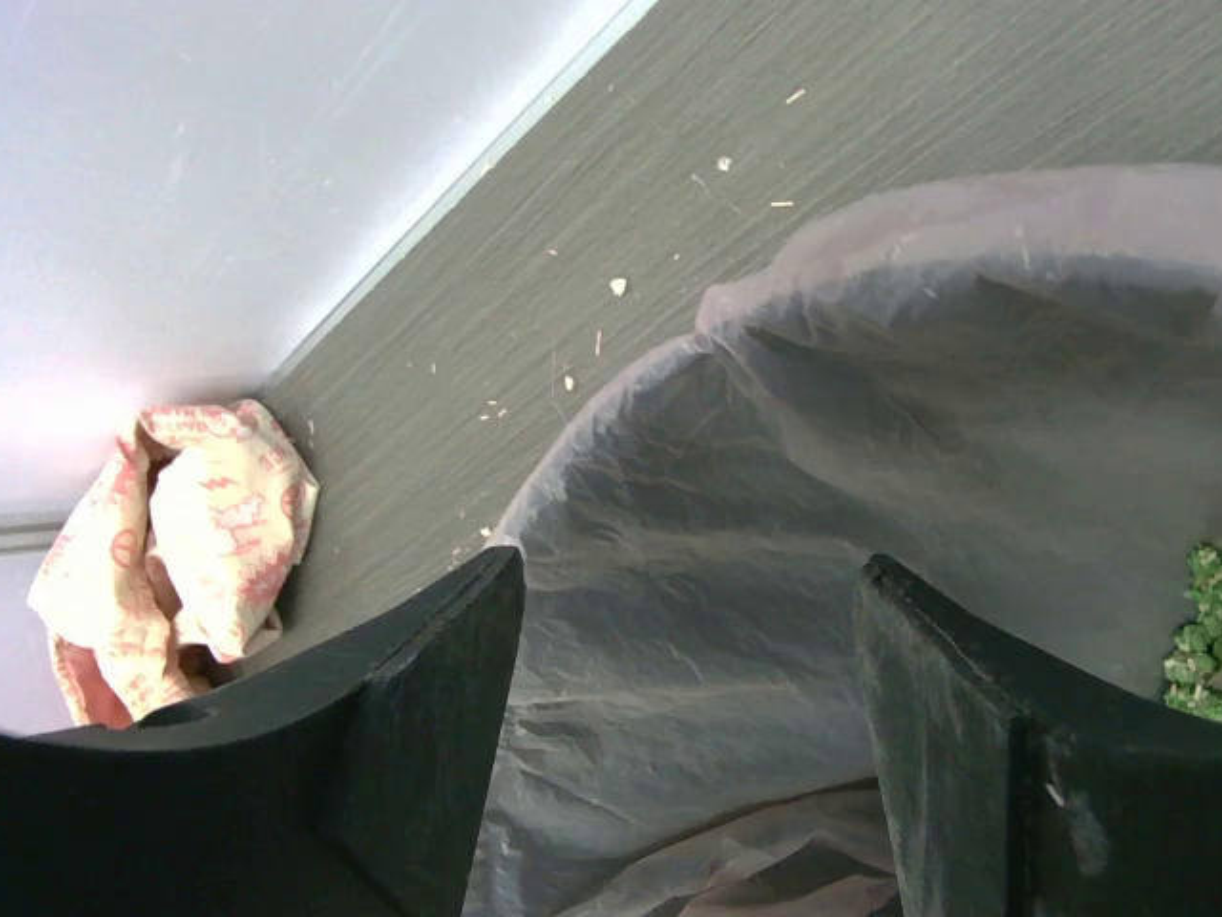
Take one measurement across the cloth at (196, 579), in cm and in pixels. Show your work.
Physical span ≈ 19.1 cm
Edges: (77, 508), (280, 630)
Span in pixels = √((280 - 77)² + (630 - 508)²) = 237 px
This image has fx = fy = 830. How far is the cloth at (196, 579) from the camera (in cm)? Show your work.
Distance = focal length × physical span / span in pixels = 830 × 19.1 / 237 = 66.9 cm
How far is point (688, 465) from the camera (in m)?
0.154
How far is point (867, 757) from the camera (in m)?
0.221
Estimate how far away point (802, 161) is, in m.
0.406
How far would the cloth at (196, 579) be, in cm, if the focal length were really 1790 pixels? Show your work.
Distance = focal length × physical span / span in pixels = 1790 × 19.1 / 237 = 144.3 cm
